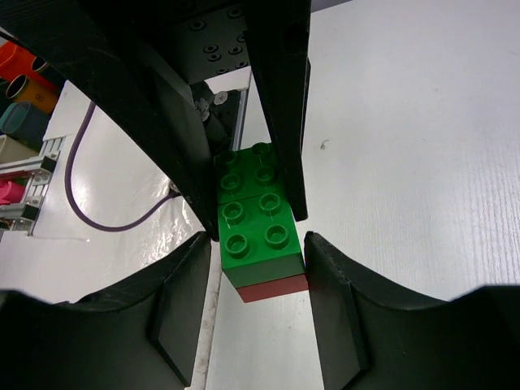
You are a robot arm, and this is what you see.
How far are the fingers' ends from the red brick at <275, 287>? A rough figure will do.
Around 1 inch, I'd say.
